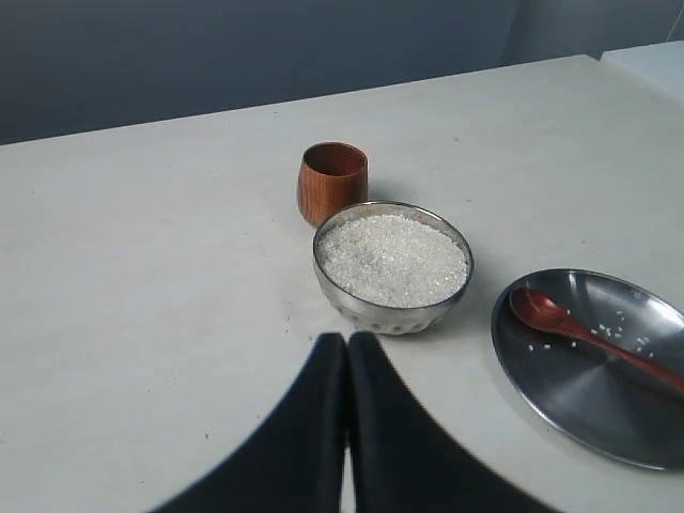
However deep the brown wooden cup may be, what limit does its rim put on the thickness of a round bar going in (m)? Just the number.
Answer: 0.064
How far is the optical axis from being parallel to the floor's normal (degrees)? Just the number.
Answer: 47
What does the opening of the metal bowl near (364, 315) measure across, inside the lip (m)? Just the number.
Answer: 0.136
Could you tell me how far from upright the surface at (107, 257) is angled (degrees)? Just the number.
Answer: 90
